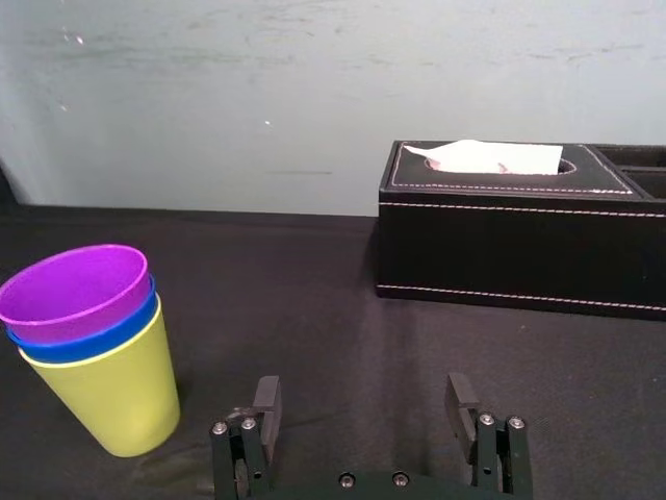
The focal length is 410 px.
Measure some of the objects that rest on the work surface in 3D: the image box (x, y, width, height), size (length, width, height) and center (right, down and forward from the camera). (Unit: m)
- yellow cup: [19, 297, 161, 160], [0.056, 0.018, 0.080], [-0.104, 0.080, 0.208] m

